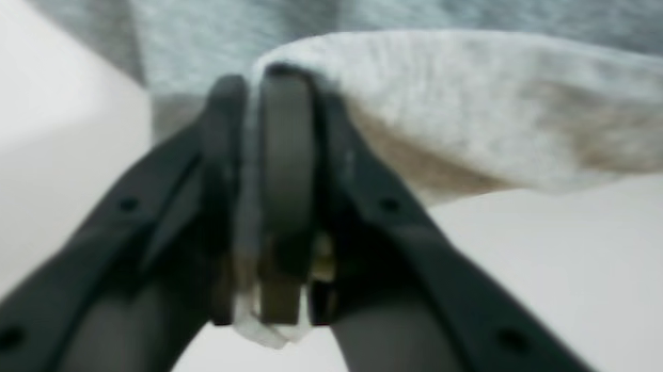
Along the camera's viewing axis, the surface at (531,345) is 6.5cm out.
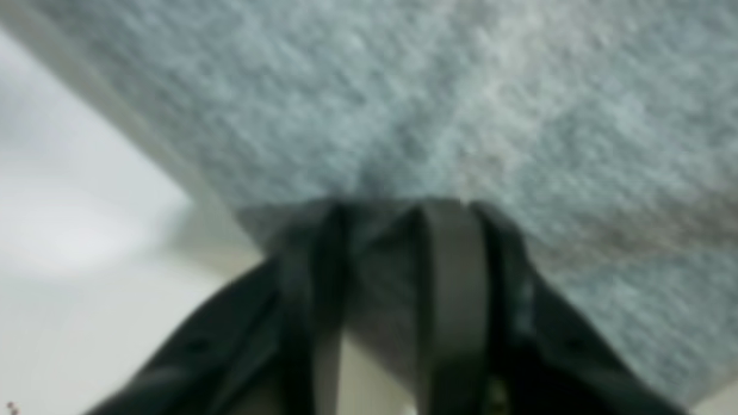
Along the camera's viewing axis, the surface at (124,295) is 11.6cm out.
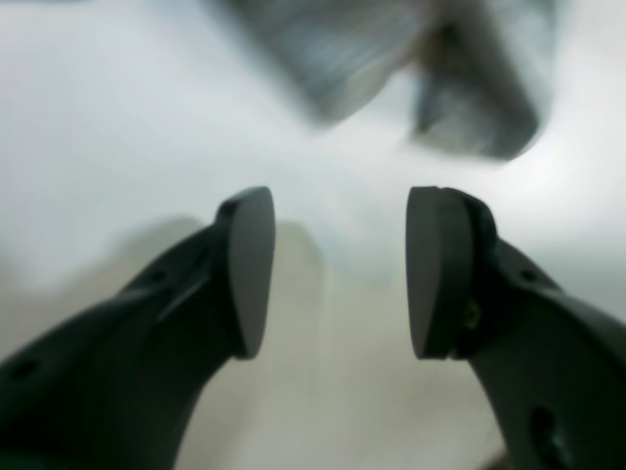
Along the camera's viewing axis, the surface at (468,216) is 8.7cm out.
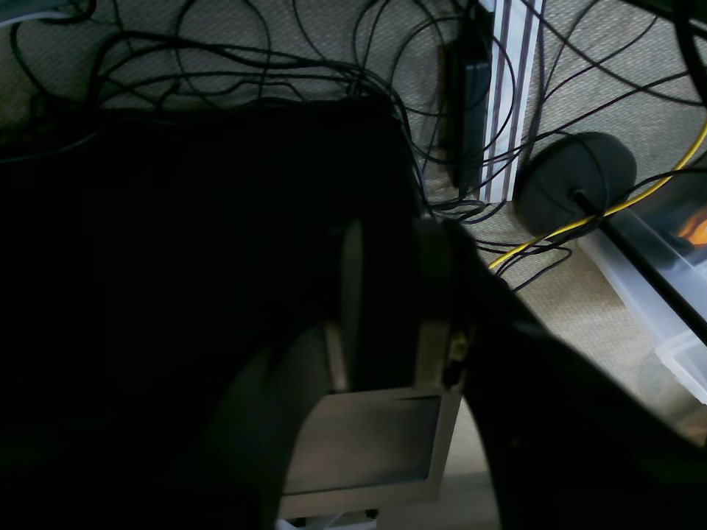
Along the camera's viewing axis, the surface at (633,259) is 58.7cm out.
